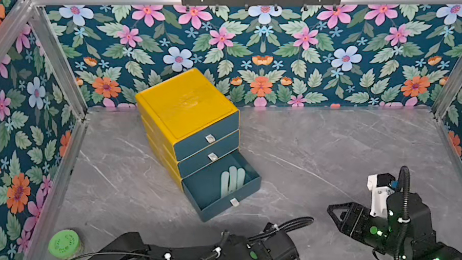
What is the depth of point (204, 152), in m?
0.935
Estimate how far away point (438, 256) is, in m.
0.602
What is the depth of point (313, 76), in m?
1.167
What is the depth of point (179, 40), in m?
1.065
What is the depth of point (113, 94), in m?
1.219
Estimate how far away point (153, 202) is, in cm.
101.8
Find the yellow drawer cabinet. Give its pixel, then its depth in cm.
(178, 107), 93.8 cm
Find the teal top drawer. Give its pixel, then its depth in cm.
(205, 137), 90.5 cm
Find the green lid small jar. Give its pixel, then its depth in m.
(65, 244), 0.885 m
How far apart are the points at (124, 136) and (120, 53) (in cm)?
24.9
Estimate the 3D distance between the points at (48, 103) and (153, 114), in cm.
39.0
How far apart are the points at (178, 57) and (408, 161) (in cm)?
74.2
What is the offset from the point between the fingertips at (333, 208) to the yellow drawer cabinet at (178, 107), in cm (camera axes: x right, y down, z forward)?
-35.9, -23.3, 11.4
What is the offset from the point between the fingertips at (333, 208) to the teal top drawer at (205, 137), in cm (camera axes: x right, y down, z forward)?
-28.8, -15.7, 8.1
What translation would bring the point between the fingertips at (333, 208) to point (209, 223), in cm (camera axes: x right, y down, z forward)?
-28.3, 6.4, 14.9
